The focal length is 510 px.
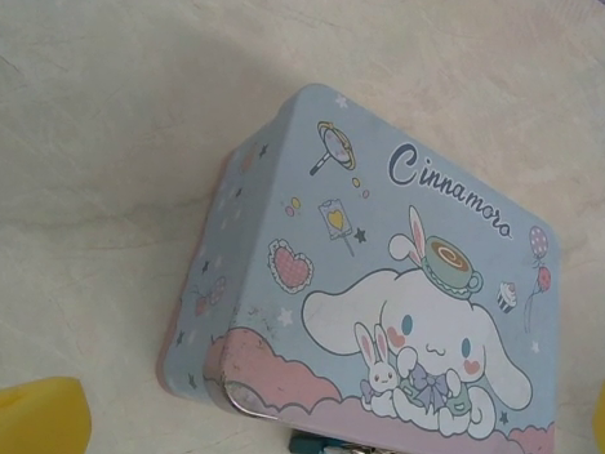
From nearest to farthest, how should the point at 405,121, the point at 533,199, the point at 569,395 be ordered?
the point at 405,121 → the point at 569,395 → the point at 533,199

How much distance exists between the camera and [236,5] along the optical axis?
0.939ft

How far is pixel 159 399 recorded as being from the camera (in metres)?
0.22

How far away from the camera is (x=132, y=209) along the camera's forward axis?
0.23 metres

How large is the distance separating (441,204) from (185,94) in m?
0.14

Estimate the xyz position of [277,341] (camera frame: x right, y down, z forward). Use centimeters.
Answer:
(-0.8, 3.8, 17.0)

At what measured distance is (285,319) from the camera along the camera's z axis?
0.17 meters

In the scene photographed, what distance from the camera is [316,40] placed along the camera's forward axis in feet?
1.03

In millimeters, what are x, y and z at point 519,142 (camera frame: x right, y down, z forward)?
(182, -71, 410)

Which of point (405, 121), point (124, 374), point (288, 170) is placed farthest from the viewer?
point (405, 121)

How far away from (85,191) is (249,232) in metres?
0.09

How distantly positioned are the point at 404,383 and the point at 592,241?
0.33 meters

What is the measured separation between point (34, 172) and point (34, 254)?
34 mm

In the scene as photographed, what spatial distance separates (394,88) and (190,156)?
160mm

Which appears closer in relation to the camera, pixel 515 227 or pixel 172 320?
pixel 172 320

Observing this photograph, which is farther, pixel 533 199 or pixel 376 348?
pixel 533 199

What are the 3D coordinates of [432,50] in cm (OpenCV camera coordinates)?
(9.9, -13.4, 37.5)

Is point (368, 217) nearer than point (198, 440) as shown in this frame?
Yes

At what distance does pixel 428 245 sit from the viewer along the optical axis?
217 millimetres

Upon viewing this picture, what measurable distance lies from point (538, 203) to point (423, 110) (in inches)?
5.37

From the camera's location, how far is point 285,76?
0.29 metres

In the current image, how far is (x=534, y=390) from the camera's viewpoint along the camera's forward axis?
0.23m

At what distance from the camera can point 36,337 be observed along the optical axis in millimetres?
200
